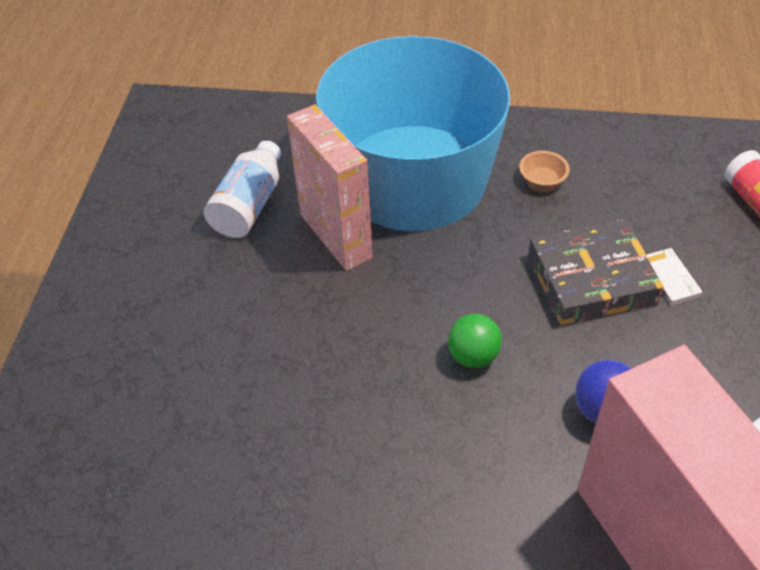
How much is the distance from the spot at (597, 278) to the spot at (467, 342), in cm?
18.0 cm
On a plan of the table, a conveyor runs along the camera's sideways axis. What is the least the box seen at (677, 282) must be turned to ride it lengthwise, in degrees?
72°
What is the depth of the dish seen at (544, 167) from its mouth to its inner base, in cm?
1.8 cm
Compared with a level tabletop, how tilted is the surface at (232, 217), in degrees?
90°
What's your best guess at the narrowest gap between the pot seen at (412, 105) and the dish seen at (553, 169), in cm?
3.7 cm
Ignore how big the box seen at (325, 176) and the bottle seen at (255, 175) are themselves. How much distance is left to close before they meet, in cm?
3.8 cm
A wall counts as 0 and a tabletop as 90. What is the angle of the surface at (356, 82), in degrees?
8°
